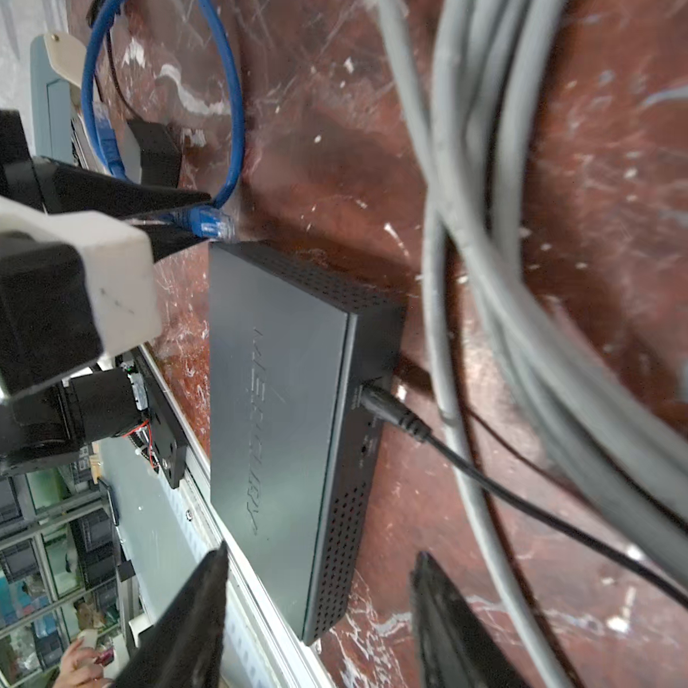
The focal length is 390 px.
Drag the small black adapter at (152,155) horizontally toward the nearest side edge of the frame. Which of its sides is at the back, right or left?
right
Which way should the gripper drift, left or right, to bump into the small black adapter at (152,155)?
left
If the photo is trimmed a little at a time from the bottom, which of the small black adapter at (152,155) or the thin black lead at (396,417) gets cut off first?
the thin black lead
